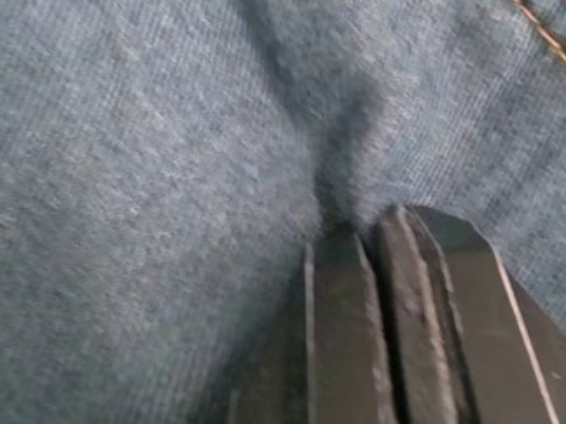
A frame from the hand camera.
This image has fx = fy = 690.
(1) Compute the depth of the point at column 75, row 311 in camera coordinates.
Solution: Roughly 0.083 m.
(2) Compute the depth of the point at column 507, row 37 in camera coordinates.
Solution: Roughly 0.091 m.
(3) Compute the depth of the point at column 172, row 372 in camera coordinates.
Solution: Roughly 0.082 m.
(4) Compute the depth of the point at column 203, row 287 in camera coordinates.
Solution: Roughly 0.086 m.
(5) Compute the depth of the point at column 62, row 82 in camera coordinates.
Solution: Roughly 0.088 m.
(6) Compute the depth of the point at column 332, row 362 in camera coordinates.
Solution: Roughly 0.063 m.
